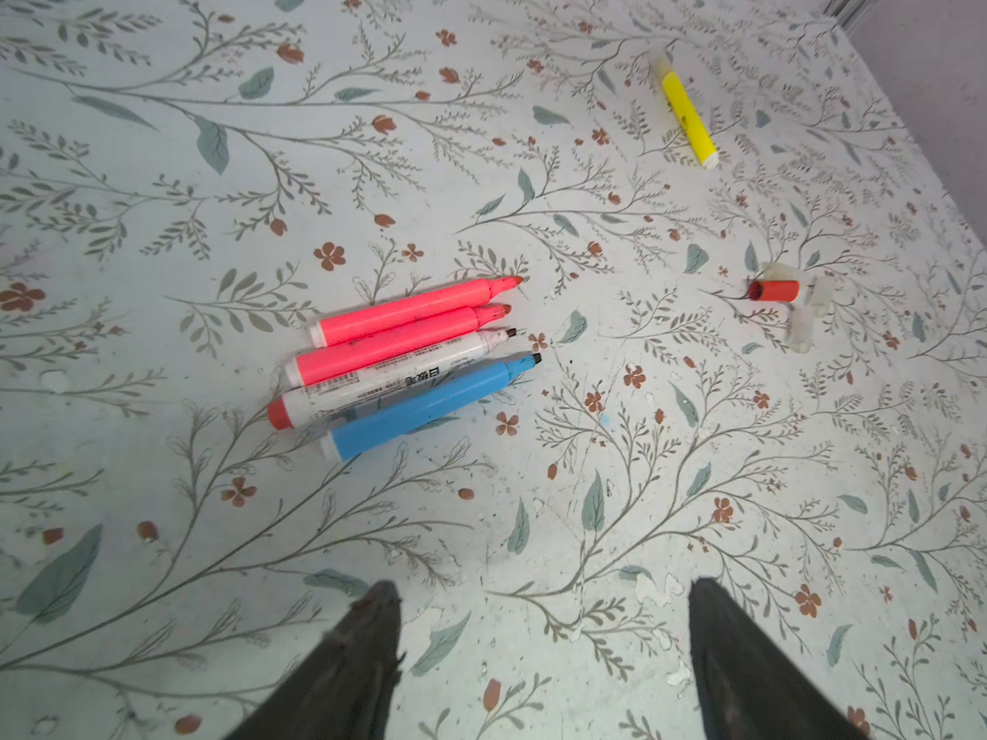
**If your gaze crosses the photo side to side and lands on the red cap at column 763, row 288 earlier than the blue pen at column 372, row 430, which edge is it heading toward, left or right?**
Left.

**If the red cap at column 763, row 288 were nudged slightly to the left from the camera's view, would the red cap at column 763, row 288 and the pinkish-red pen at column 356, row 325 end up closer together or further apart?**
Closer together.

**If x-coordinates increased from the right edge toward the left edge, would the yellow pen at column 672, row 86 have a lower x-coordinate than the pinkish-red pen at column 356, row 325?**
Yes.

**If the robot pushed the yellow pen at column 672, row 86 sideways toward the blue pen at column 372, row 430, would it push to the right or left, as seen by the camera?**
Left.

